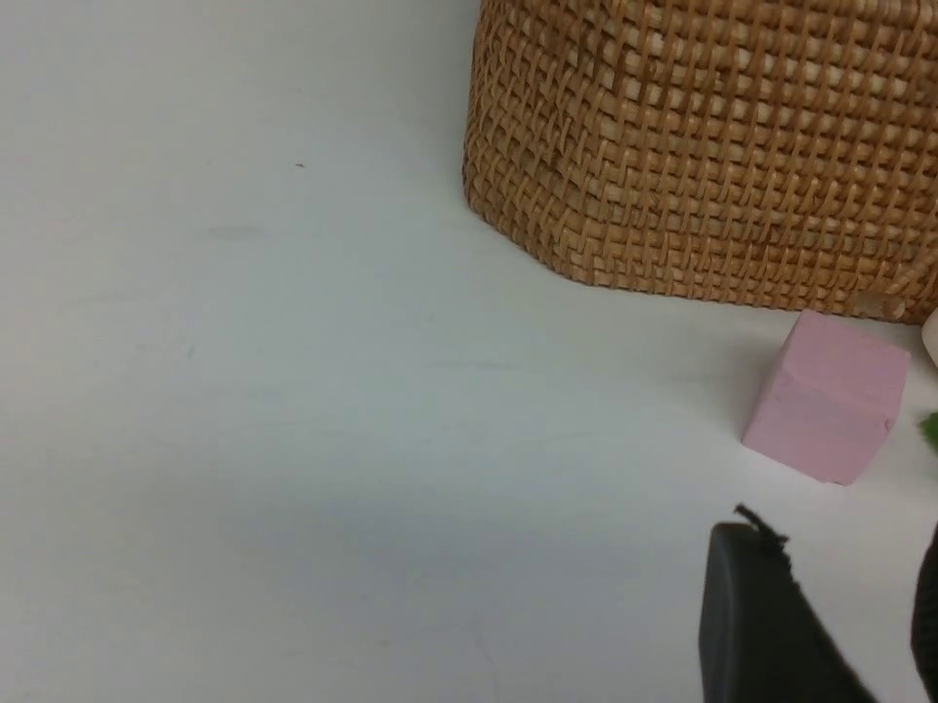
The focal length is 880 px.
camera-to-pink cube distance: 9.7 inches.
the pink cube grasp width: 1.4 inches.
